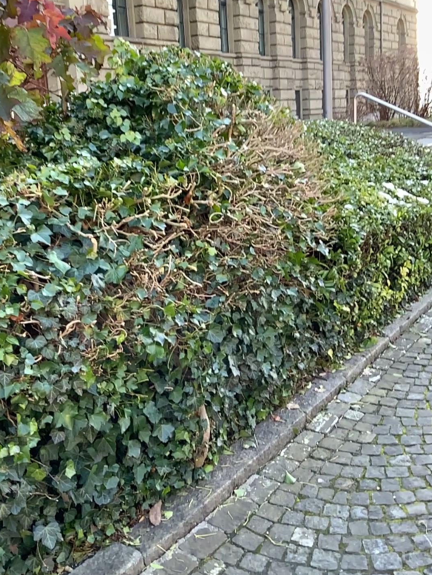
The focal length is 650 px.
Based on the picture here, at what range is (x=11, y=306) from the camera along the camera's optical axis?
2017 mm

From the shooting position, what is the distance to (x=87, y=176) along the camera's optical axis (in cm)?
248

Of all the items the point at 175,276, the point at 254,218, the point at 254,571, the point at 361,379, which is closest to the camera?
the point at 254,571

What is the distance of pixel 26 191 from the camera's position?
2300mm

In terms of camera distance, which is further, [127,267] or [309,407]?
[309,407]

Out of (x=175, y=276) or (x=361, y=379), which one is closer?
(x=175, y=276)

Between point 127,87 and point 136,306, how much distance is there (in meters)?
1.26

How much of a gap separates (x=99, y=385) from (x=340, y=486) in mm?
1179

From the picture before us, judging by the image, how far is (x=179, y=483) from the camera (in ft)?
9.22

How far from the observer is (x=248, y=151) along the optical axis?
3.43 meters

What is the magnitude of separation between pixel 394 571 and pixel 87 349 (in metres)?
1.34

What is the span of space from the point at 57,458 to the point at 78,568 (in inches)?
14.9

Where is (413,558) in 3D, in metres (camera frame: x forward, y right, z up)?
(2.40, 0.71, -0.98)

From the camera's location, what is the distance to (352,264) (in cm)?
431

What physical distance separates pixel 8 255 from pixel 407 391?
248 cm

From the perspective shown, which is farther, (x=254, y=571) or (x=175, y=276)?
(x=175, y=276)

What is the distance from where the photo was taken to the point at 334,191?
14.1ft

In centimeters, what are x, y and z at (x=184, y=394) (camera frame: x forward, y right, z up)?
(285, -13, -46)

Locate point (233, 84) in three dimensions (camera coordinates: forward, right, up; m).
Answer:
(4.03, 0.11, 1.29)

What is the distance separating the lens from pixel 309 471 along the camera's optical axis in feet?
9.80

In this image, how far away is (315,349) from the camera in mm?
3867

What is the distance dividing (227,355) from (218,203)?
72cm

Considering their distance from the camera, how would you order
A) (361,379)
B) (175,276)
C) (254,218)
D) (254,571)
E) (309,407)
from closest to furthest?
(254,571)
(175,276)
(254,218)
(309,407)
(361,379)
